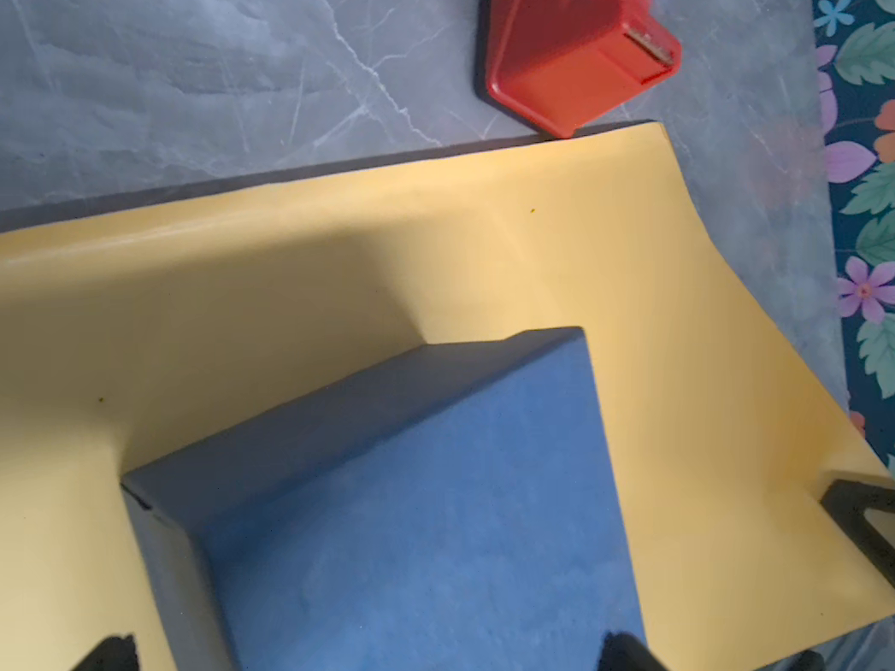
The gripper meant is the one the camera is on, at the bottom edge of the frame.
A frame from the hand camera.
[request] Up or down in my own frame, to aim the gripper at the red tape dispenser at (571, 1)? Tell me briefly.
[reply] Move the gripper up.
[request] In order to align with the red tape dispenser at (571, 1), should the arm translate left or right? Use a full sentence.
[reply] With respect to the fingers, the red tape dispenser at (571, 1) is located on the right.
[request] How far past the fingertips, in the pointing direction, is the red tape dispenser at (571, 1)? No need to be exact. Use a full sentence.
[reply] In the gripper's forward direction, the gap from the tips to the red tape dispenser at (571, 1) measures 20 centimetres.
